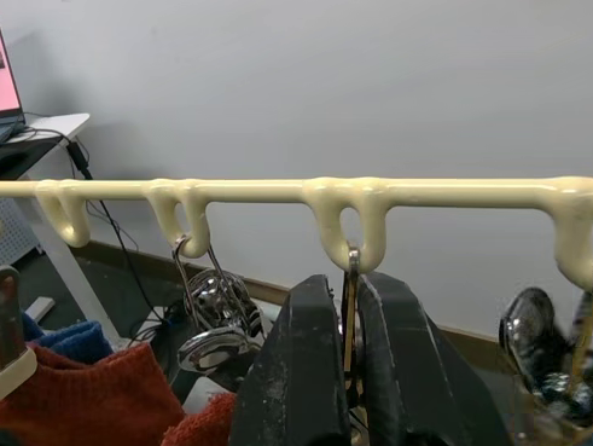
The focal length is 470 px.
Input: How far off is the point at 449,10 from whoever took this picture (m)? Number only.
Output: 0.681
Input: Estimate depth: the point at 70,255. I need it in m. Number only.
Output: 1.004
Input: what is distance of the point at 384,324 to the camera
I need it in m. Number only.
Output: 0.076
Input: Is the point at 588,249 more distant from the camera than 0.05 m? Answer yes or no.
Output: Yes.
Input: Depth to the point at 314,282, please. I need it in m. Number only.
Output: 0.091
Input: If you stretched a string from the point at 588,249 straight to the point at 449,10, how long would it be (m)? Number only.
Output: 0.695
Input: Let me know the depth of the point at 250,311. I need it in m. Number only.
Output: 0.113
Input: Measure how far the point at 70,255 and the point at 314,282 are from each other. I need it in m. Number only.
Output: 1.034
